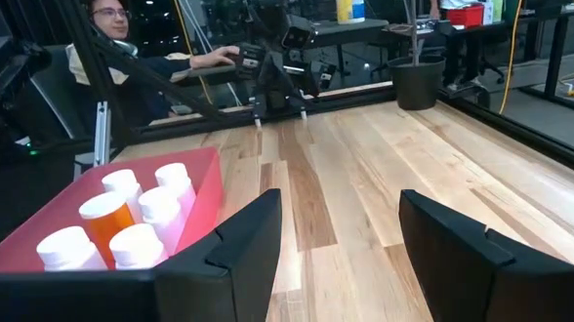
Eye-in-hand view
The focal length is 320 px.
<question>How far should you strafe to line up with the white bottle @ [67, 252]? Report lengths in centimeters.</question>
<answer>23.1 to the left</answer>
<question>The white-capped bottle @ [171, 174], left or right of the fingertips, and how much? Report lengths in centimeters.</question>
<answer>18.1 to the left</answer>
<question>What's the image-vertical offset of the white bottle @ [67, 252] from the gripper's line in the wrist camera? Report lengths in centimeters.</question>
<answer>13.2 down</answer>
<question>How far forward, along the gripper's axis, is the white-capped bottle @ [171, 174] from the tips of the jaws? Report lengths in centimeters. Leave out the unit.</question>
<answer>24.7</answer>
<question>How much farther forward along the tool axis is the white bottle @ [67, 252] than the fingertips? Report lengths in centimeters. Leave out the unit.</question>
<answer>13.5</answer>
